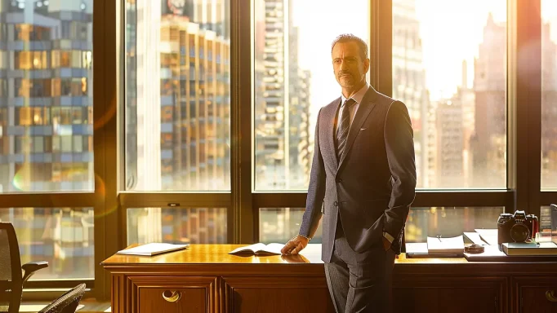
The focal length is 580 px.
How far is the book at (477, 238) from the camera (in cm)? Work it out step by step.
Endpoints: (463, 233), (488, 245)
Physical size ~ 14.6 cm
Size in pixels = sqrt((488 - 463)**2 + (245 - 233)**2) = 28 px
Depth = focal length * physical size / size in pixels = 580 * 14.6 / 28 = 302.4 cm
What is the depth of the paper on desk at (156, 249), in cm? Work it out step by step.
Endpoints: (120, 254), (186, 243)
Physical size ~ 33.9 cm
Size in pixels = sqrt((186 - 120)**2 + (254 - 243)**2) = 67 px
Depth = focal length * physical size / size in pixels = 580 * 33.9 / 67 = 293.5 cm
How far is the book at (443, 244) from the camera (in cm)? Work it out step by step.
Endpoints: (427, 246), (464, 244)
Physical size ~ 18.3 cm
Size in pixels = sqrt((464 - 427)**2 + (246 - 244)**2) = 37 px
Depth = focal length * physical size / size in pixels = 580 * 18.3 / 37 = 286.9 cm
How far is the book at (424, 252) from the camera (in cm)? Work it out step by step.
Endpoints: (406, 250), (463, 250)
Physical size ~ 27.1 cm
Size in pixels = 463 - 406 = 57 px
Depth = focal length * physical size / size in pixels = 580 * 27.1 / 57 = 275.8 cm
